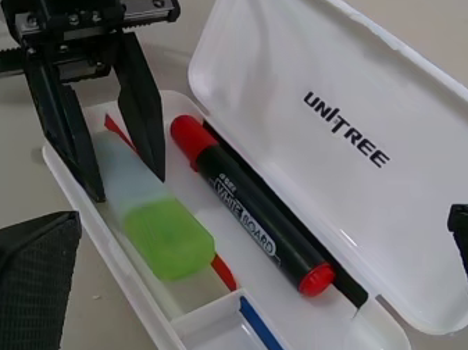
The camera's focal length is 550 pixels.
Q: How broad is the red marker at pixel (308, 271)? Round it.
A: Close to 0.02 metres.
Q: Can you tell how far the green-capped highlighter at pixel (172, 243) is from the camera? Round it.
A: 0.24 metres, roughly.
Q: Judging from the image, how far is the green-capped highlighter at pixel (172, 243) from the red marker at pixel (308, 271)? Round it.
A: My estimate is 0.06 metres.
